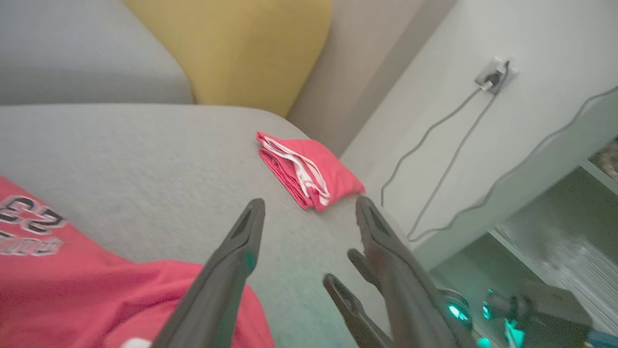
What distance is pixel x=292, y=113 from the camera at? 88.0 cm
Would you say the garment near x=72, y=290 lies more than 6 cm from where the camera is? Yes
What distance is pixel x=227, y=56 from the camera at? 57.3 cm
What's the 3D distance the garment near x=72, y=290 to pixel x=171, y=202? 13.6 cm
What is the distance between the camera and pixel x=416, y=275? 6.8 cm
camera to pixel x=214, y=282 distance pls 6.7 cm
